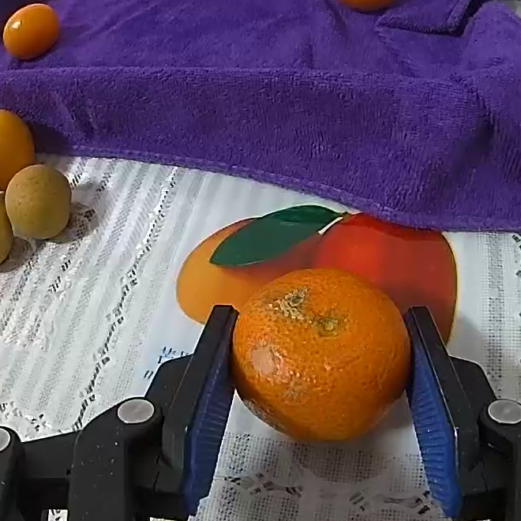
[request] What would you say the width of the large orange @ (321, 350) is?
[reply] Around 3.8 cm, I'd say.
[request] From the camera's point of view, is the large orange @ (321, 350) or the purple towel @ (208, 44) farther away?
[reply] The purple towel is further.
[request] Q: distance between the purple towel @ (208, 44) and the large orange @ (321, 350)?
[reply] Best guess: 17.6 cm.
